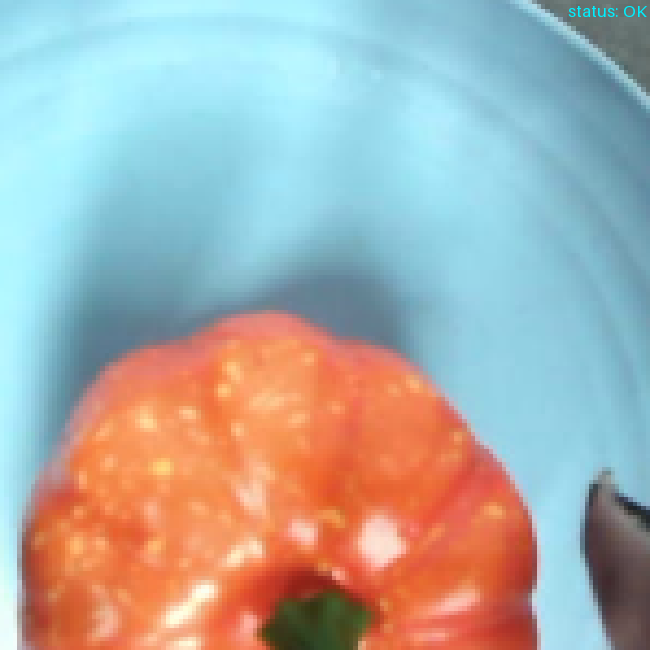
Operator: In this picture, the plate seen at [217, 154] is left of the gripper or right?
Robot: left
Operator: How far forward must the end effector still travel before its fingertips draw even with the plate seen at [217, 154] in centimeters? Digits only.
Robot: 6.0
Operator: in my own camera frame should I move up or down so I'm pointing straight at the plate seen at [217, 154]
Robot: up
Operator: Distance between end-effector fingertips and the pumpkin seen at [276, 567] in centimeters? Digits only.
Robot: 2.0
